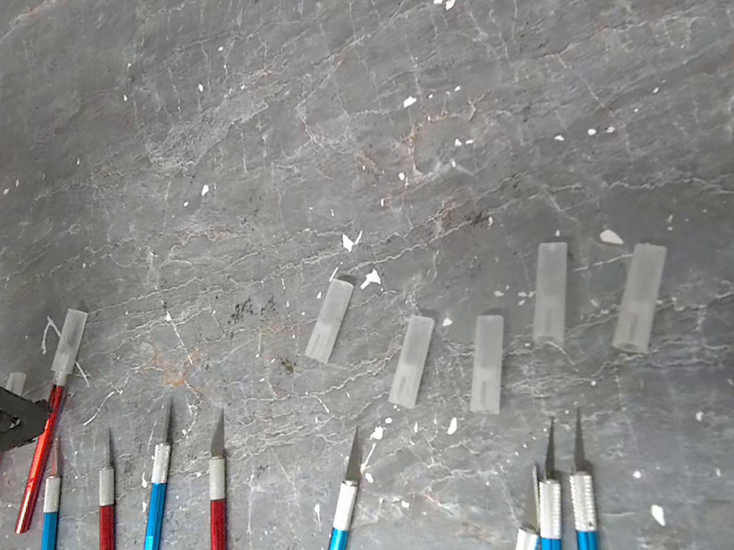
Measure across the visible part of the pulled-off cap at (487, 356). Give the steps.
Physical size ≈ 4.1 cm
Opposite edges: (484, 413), (490, 314)
Apparent size = sqrt((490 - 484)^2 + (413 - 314)^2) = 99 px
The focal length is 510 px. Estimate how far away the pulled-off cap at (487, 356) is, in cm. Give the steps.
Distance from the camera = focal length * physical size / apparent size = 510 * 4.1 / 99 = 21.1 cm
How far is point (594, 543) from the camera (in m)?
0.199
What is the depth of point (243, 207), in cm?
30.5
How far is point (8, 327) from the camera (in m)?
0.382
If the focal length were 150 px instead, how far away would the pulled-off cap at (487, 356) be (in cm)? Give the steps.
Distance from the camera = focal length * physical size / apparent size = 150 * 4.1 / 99 = 6.2 cm
